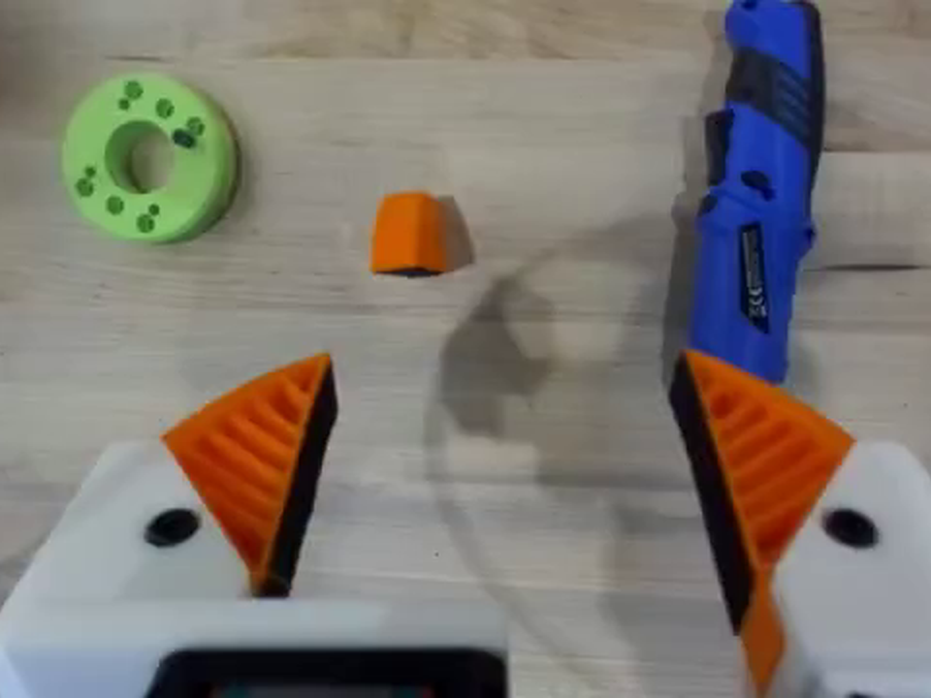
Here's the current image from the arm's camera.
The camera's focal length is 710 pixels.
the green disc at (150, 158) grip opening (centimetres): 9.2
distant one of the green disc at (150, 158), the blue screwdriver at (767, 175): green disc
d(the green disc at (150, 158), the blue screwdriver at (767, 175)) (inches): 12.5
